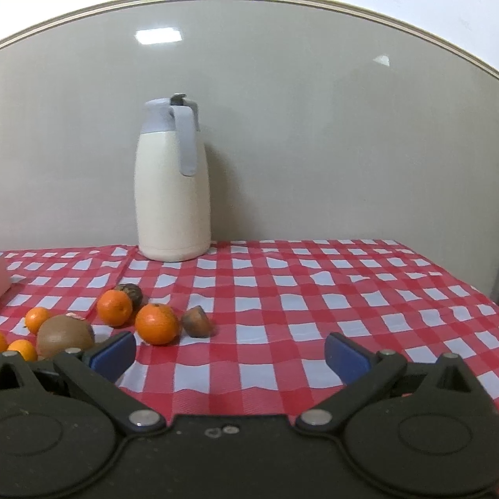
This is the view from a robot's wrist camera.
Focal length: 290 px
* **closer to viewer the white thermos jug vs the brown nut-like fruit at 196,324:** The brown nut-like fruit.
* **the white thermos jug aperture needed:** 12cm.
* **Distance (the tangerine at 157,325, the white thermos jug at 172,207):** 23cm.
